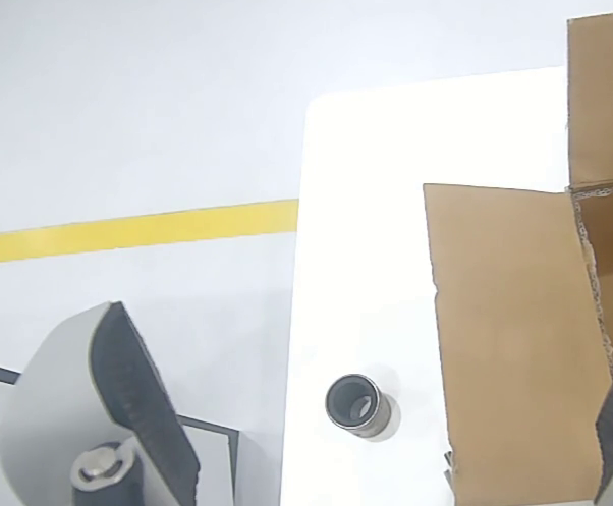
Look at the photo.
The depth of the spot at pixel 468,444 is 27 cm.
Given the spot at pixel 466,405 and the spot at pixel 82,276, the farther one from the lens is the spot at pixel 82,276.
Along the camera's viewing axis, the spot at pixel 244,217 is 141 cm out.
The estimated depth of the spot at pixel 152,41 from the camera is 186 cm.
Between the spot at pixel 426,71 and the spot at pixel 276,419, the lens is nearest to the spot at pixel 276,419.
The straight-line distance between the spot at pixel 276,419 and the spot at pixel 468,444 is 92 cm.
